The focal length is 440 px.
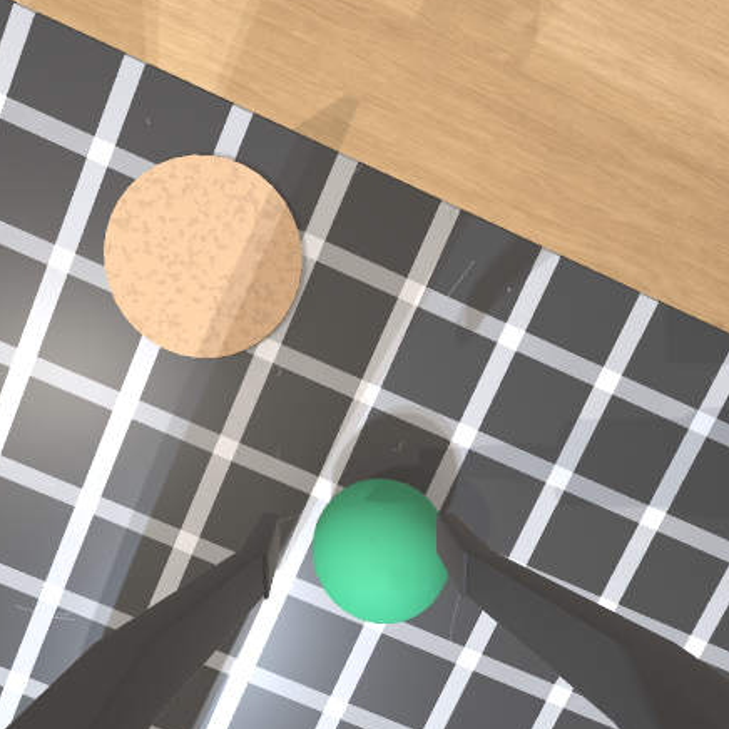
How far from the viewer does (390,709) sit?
0.245 metres

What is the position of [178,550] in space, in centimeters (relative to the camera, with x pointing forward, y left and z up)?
(23.3, 10.6, -10.5)

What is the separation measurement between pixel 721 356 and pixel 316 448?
22.7 centimetres

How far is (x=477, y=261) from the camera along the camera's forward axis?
9.68 inches

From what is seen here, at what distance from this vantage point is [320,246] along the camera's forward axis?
0.782ft

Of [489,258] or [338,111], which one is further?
[338,111]

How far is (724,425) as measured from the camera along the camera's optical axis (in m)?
0.259

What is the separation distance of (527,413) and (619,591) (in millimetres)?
118

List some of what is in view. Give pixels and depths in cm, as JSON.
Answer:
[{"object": "ball", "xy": [378, 550], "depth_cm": 17.8}, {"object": "coaster", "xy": [203, 256], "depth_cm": 22.9}]

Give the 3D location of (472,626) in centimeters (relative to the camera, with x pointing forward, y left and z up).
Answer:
(24.9, -6.2, -15.2)

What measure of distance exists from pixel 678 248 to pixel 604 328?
3.276 ft

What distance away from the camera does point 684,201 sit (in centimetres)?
105.1

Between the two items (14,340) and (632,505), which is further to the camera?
(632,505)

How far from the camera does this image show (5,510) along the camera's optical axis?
224 millimetres

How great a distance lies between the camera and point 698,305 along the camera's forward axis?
3.471 ft

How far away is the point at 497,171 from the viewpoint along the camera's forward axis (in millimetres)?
1014

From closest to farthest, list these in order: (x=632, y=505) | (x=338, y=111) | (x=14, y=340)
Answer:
(x=14, y=340) → (x=632, y=505) → (x=338, y=111)

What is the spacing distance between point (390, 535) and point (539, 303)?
0.149m
